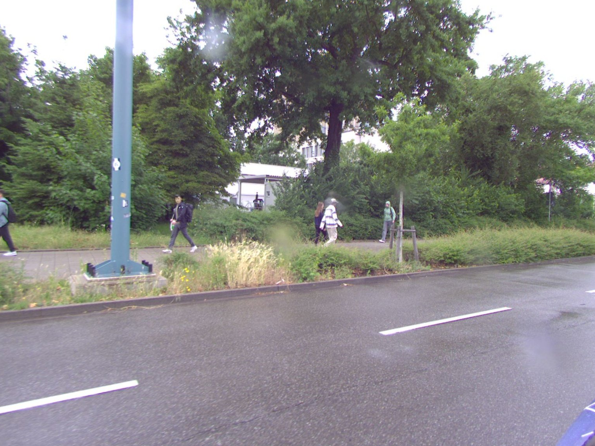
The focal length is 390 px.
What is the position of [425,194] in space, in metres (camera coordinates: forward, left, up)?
(20.68, -6.74, 1.42)

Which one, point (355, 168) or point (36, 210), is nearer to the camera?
point (36, 210)

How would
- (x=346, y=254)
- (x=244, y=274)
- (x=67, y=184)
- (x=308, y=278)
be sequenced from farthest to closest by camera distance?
1. (x=67, y=184)
2. (x=346, y=254)
3. (x=308, y=278)
4. (x=244, y=274)

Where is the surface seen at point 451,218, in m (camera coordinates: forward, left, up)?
(21.32, -8.33, 0.24)

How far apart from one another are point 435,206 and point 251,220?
1074cm

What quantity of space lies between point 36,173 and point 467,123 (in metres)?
24.7

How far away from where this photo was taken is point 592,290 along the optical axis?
26.9 feet

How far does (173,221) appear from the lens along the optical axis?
11.5 m

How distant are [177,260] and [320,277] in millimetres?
3061

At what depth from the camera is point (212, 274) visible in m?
7.53

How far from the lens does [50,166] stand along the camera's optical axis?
45.2 ft

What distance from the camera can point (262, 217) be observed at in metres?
15.6

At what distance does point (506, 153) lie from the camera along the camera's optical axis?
24799 millimetres

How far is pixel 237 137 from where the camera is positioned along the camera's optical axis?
36499mm

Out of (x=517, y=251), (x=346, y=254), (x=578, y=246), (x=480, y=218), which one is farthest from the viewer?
(x=480, y=218)

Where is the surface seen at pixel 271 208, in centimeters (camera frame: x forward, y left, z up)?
(1530, 102, 54)

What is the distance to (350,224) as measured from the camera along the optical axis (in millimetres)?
17067

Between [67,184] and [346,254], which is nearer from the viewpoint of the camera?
[346,254]

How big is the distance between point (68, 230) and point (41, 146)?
4370mm

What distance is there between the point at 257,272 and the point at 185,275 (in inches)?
66.5

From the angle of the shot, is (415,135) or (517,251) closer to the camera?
(415,135)

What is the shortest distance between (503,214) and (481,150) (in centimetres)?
439

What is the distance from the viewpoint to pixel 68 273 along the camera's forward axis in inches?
319
